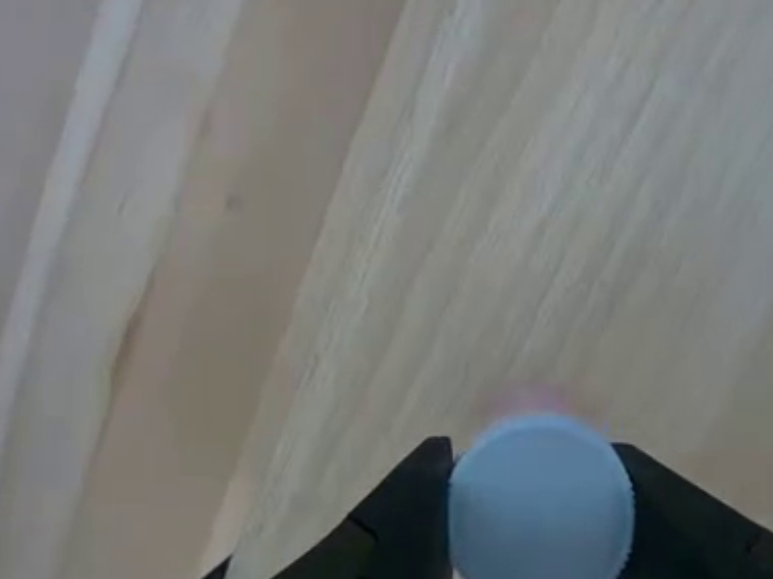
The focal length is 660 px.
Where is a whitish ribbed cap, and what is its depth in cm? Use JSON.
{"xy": [539, 514], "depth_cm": 9.1}
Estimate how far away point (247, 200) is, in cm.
20.6
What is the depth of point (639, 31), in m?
0.141
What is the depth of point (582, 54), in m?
0.144
